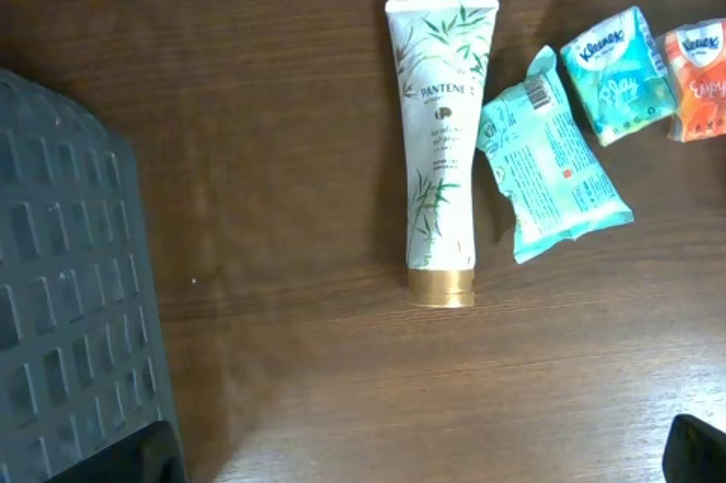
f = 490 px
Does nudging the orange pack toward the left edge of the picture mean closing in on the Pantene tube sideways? Yes
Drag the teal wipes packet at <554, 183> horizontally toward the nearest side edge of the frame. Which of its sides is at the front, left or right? Right
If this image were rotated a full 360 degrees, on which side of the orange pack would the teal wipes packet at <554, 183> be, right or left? Left
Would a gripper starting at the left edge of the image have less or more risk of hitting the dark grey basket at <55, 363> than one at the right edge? More
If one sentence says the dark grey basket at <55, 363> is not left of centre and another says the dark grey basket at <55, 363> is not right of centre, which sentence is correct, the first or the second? The second
